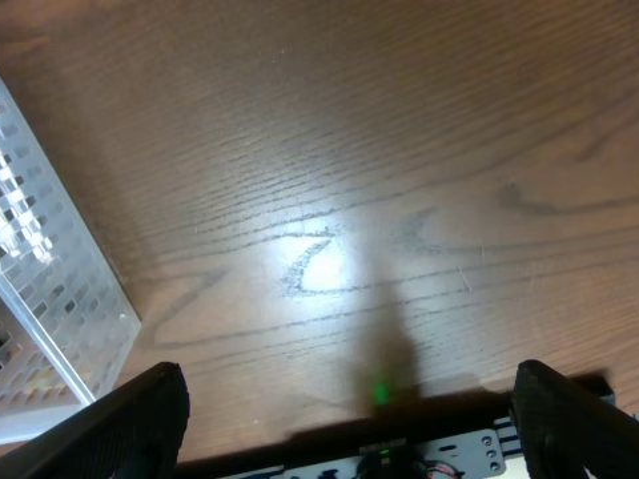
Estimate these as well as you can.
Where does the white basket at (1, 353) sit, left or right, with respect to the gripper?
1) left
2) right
1
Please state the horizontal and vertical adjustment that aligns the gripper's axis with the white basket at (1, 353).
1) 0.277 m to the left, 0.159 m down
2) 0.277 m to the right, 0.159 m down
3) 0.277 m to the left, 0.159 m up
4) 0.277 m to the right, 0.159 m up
1
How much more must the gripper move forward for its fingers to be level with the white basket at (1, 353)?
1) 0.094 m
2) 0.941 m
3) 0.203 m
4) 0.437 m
3
